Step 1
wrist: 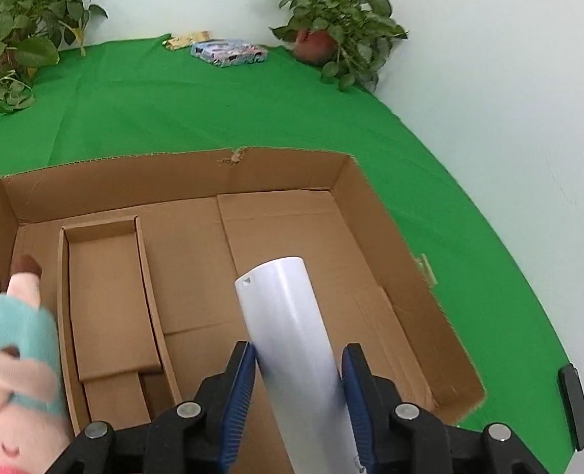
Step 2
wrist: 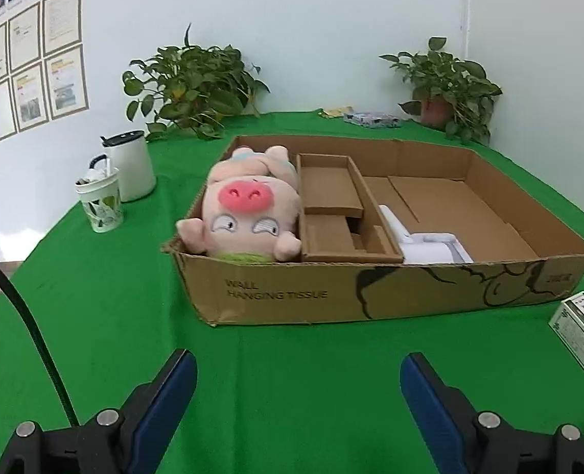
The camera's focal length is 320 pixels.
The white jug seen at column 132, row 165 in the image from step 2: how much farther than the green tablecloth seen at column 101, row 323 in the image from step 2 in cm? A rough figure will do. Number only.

21

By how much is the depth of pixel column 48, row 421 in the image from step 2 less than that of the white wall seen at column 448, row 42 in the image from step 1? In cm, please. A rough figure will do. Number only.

47

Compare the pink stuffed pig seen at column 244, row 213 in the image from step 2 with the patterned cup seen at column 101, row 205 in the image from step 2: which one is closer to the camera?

pink stuffed pig

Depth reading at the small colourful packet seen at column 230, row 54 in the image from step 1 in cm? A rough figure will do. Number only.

71

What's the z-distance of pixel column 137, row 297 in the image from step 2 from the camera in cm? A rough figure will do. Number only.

29

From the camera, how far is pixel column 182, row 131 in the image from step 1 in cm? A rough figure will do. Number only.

48

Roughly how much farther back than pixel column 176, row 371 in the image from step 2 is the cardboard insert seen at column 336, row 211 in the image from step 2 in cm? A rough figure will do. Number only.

26

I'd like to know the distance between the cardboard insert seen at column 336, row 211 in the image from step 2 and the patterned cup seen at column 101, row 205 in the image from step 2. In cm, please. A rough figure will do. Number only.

33

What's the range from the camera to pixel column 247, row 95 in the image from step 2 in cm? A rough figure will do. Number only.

104

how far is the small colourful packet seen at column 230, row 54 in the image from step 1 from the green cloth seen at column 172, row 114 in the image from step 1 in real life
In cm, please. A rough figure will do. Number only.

33

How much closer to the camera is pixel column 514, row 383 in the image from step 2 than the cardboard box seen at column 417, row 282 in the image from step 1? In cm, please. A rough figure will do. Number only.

12

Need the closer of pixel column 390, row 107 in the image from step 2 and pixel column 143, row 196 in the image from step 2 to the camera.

pixel column 143, row 196 in the image from step 2

